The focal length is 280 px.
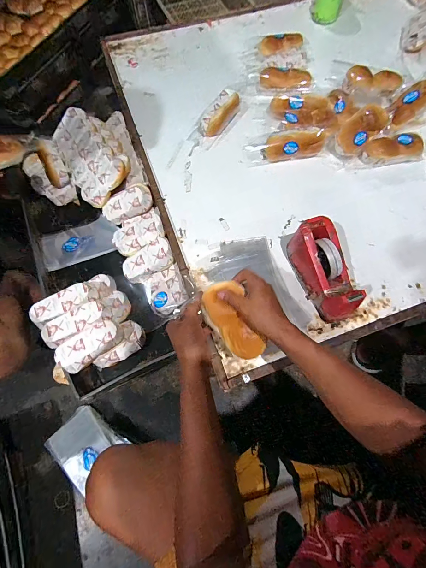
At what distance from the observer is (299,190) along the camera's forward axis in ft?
2.422

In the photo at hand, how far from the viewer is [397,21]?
3.198ft

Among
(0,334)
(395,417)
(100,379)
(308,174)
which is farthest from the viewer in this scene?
(308,174)

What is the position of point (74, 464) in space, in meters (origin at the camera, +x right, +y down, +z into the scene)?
(-0.342, 0.446, 0.690)

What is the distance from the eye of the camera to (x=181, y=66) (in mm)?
922

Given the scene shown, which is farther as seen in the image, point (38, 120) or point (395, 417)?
point (38, 120)

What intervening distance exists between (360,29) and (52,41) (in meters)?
1.156

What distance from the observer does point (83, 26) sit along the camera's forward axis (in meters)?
1.129

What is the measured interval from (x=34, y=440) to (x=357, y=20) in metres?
1.743

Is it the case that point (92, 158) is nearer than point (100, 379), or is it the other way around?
point (100, 379)

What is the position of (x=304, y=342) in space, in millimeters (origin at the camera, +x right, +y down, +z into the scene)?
(139, 88, 421)

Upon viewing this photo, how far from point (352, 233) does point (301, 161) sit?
0.252m

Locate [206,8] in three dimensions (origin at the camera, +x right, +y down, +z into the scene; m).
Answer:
(-0.036, -1.475, 1.492)

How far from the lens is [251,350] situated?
48.1cm

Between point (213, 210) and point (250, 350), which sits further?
point (213, 210)

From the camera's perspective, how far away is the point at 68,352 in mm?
611

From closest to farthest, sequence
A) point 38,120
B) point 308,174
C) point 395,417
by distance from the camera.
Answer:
point 395,417
point 308,174
point 38,120

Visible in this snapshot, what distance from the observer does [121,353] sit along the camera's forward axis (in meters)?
0.664

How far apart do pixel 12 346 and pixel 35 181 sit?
54.2 centimetres

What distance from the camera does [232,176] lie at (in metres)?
0.759

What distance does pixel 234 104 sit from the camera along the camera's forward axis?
2.565 ft

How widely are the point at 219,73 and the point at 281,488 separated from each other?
1103mm

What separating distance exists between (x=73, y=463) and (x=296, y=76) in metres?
1.216
